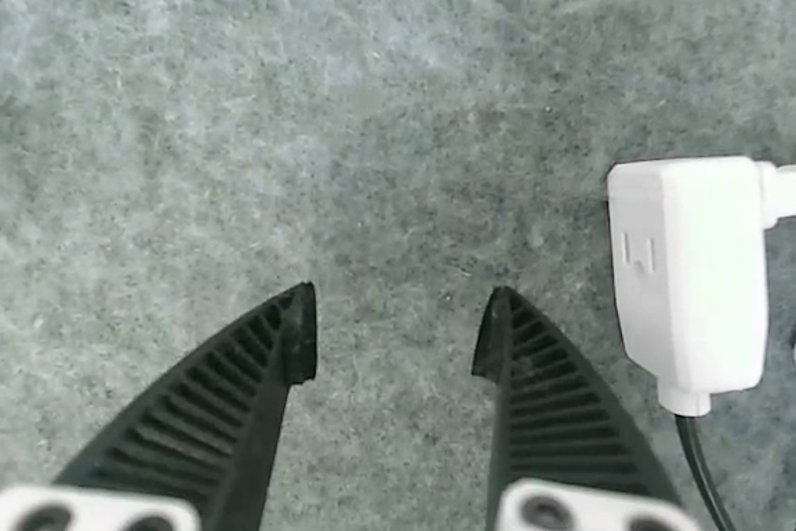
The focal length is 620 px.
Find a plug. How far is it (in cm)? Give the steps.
Pixel: (690, 219)
Edge pixels: (702, 159), (702, 414)
Apparent span = 414 − 159 = 255 px
Actual span ≈ 5.7 cm
Depth = focal length × actual span ÷ apparent span = 620 × 5.7 ÷ 255 = 13.9 cm
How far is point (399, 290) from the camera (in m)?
0.156
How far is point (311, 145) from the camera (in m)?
0.154
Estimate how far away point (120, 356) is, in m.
0.155
